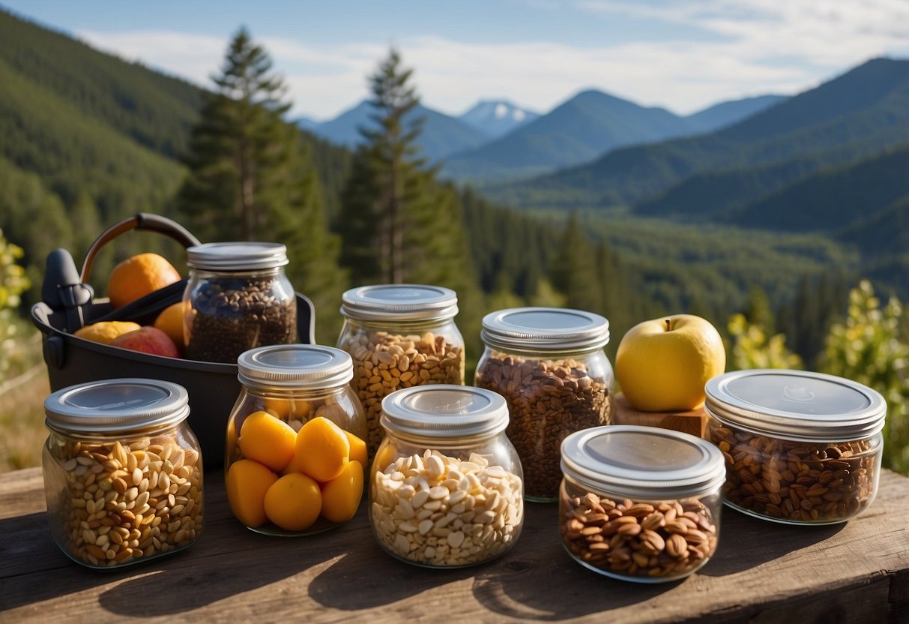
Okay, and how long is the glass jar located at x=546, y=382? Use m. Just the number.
0.130
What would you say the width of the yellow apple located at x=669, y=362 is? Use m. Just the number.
0.080
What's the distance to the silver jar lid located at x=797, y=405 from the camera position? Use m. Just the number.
0.727
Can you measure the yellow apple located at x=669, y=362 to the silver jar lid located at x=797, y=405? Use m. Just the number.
0.105
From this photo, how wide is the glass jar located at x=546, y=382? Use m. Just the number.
0.092
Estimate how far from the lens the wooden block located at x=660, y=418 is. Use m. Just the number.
0.805
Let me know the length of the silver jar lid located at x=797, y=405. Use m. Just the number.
0.117
